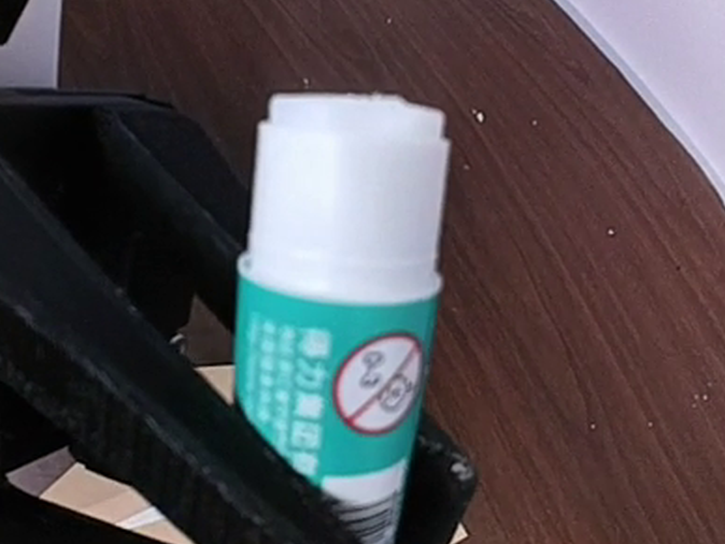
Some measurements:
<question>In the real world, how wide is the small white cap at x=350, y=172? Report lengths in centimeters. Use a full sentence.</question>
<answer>The width across the small white cap at x=350, y=172 works out to 1.7 centimeters.</answer>
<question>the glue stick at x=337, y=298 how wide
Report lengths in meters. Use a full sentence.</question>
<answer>The true width of the glue stick at x=337, y=298 is 0.018 meters.</answer>
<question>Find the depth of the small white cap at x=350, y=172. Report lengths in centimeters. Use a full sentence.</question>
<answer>In this image, the depth of the small white cap at x=350, y=172 is roughly 5.1 centimeters.</answer>
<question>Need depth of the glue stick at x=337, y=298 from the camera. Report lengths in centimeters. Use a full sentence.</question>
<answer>The distance between the lens and the glue stick at x=337, y=298 is 5.3 centimeters.</answer>
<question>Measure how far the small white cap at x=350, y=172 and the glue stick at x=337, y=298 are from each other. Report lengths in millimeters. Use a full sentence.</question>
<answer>The distance of the small white cap at x=350, y=172 from the glue stick at x=337, y=298 is about 10 millimeters.</answer>
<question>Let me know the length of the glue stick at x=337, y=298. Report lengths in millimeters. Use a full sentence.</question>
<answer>Taking its longest dimension, the glue stick at x=337, y=298 measures about 34 millimeters.</answer>
